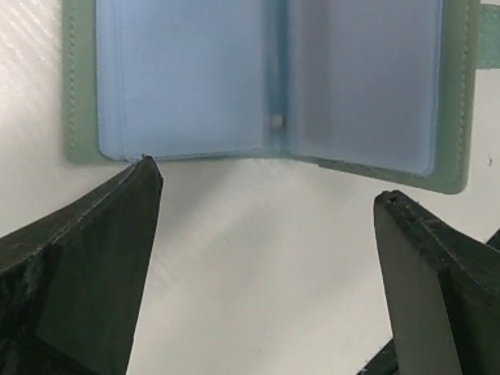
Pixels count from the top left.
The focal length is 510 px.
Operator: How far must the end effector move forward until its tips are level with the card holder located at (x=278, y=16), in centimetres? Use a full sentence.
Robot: The approach-axis offset between the TCP and the card holder located at (x=278, y=16) is 8.2 cm.
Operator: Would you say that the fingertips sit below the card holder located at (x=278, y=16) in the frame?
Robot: Yes.
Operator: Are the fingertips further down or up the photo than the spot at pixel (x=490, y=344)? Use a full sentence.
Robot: The fingertips are further up in the photo.
